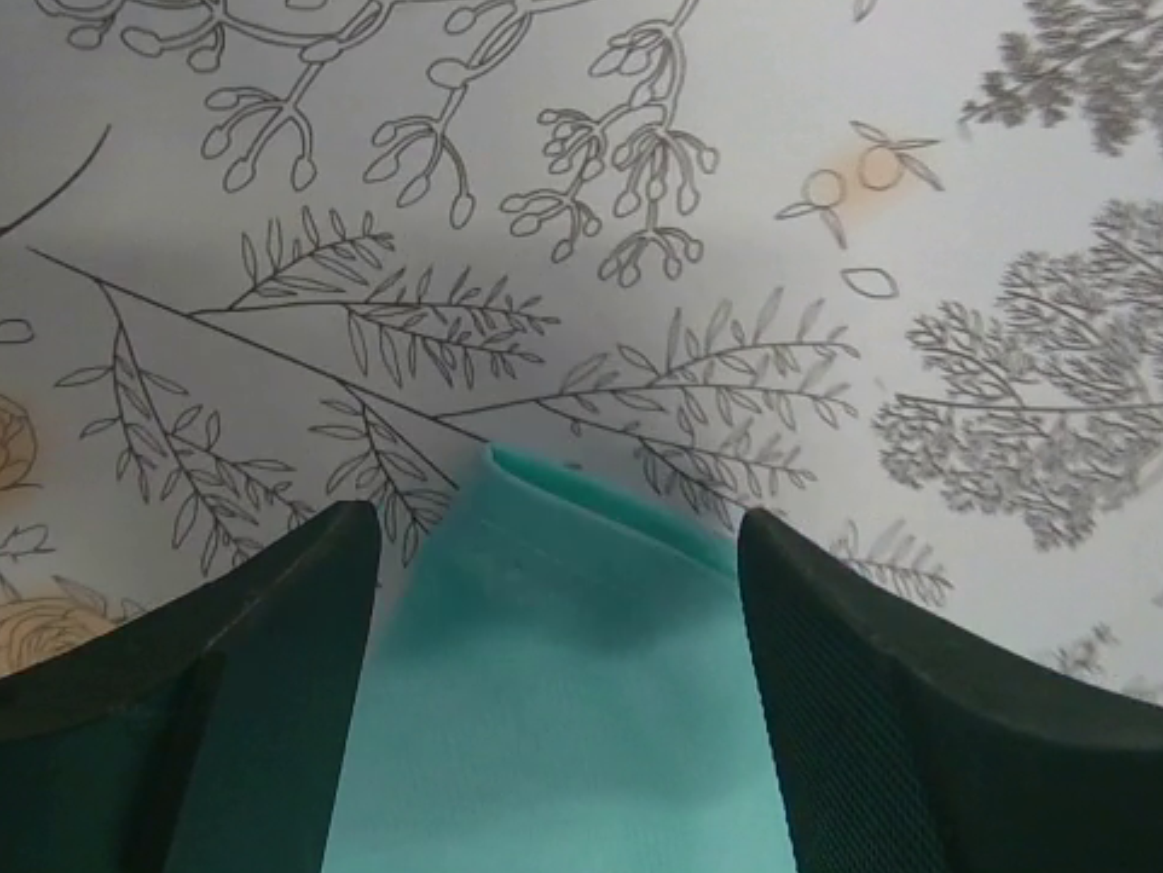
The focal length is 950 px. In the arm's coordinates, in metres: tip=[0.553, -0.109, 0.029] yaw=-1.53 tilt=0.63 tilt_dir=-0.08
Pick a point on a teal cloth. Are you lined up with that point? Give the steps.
Teal cloth: at (559, 804)
Where the gripper would land if lowered vertically: (548, 517)
Offset right in the picture ≈ 0.003 m
Offset up in the picture ≈ -0.057 m
Picture right, in the arm's axes = (cos(yaw), sin(yaw)) = (cos(-1.53), sin(-1.53)) = (0.041, -0.999)
Picture up, in the arm's axes = (-sin(yaw), cos(yaw)) = (0.999, 0.041)
Move = offset right × picture right + offset up × picture up = 0.003 × (0.041, -0.999) + (-0.057) × (0.999, 0.041) = (-0.057, -0.005) m
Target = tip + move = (0.553, -0.109) + (-0.057, -0.005) = (0.496, -0.114) m
Distance to move = √((-0.057)² + (-0.005)²) = 0.057 m
Lined up (within 0.02 m)? 0.057 ≥ 0.02, so no
